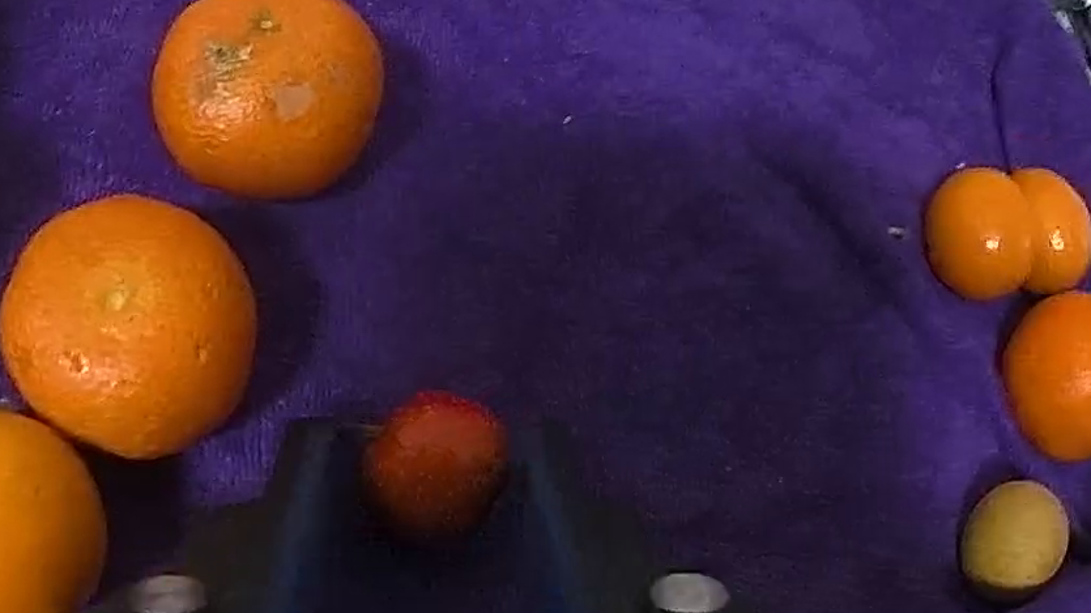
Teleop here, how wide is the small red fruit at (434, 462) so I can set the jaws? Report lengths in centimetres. Best guess: 2.0 centimetres.
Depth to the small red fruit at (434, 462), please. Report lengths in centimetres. 11.4 centimetres or so.
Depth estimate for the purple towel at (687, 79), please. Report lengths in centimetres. Looks like 18.7 centimetres.
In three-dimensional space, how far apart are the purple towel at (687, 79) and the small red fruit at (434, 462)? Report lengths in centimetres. It's about 12.0 centimetres.
